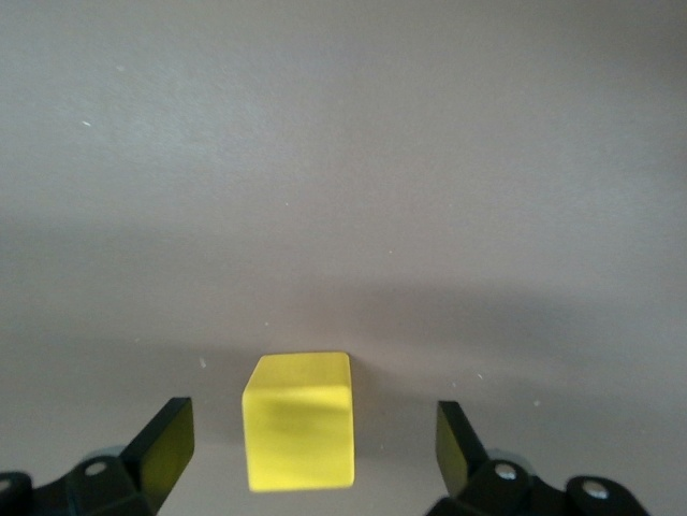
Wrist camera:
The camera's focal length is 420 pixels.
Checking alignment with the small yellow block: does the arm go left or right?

That's left.

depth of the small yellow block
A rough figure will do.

The camera is 19 centimetres from the small yellow block.

